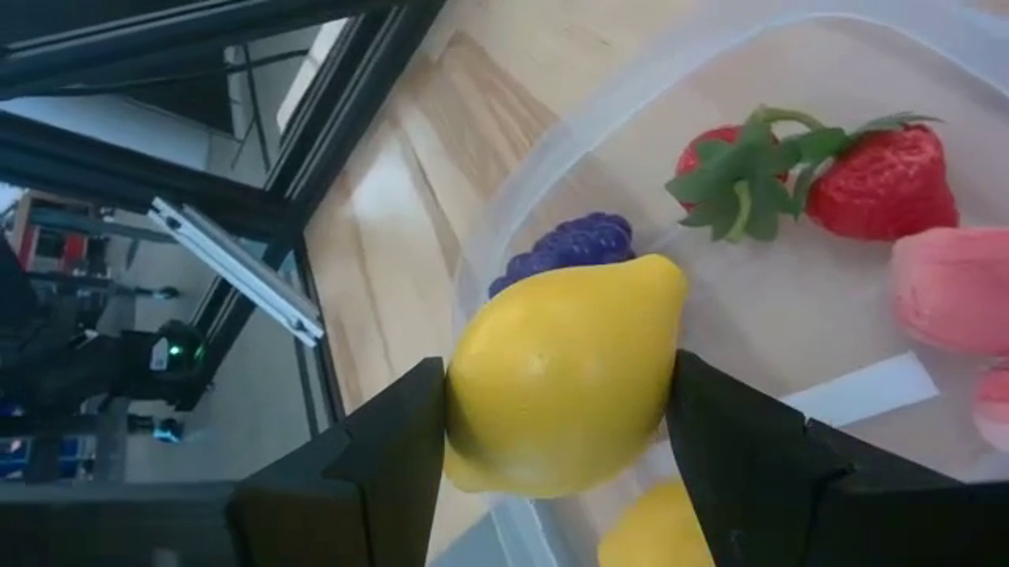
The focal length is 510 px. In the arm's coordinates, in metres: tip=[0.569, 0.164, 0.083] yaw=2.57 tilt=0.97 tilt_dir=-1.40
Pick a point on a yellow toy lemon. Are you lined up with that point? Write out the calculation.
Yellow toy lemon: at (563, 375)
Going straight down, the gripper lands at: (556, 374)
Error right in the picture ≈ 0.014 m
Error up in the picture ≈ -0.003 m
Picture right, in the arm's axes = (cos(yaw), sin(yaw)) = (cos(2.57), sin(2.57)) = (-0.841, 0.541)
Picture up, in the arm's axes = (-sin(yaw), cos(yaw)) = (-0.541, -0.841)
Move = error right * picture right + error up * picture up = 0.014 * (-0.841, 0.541) + (-0.003) * (-0.541, -0.841) = (-0.010, 0.010) m
New position = tip + move = (0.569, 0.164) + (-0.010, 0.010) = (0.559, 0.174) m
Length of the move = sqrt((-0.010)^2 + 0.010^2) = 0.014 m
Lined up (within 0.02 m)? 0.014 < 0.02, so yes
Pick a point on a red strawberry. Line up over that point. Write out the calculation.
Red strawberry: at (860, 174)
Going straight down, the gripper lands at: (556, 374)
Error right in the picture ≈ 0.053 m
Error up in the picture ≈ 0.049 m
Picture right, in the arm's axes = (cos(yaw), sin(yaw)) = (cos(2.57), sin(2.57)) = (-0.841, 0.541)
Picture up, in the arm's axes = (-sin(yaw), cos(yaw)) = (-0.541, -0.841)
Move = error right * picture right + error up * picture up = 0.053 * (-0.841, 0.541) + 0.049 * (-0.541, -0.841) = (-0.071, -0.013) m
New position = tip + move = (0.569, 0.164) + (-0.071, -0.013) = (0.498, 0.151) m
Length of the move = sqrt((-0.071)^2 + (-0.013)^2) = 0.072 m
Already lined up (within 0.02 m)? 0.072 >= 0.02, so no
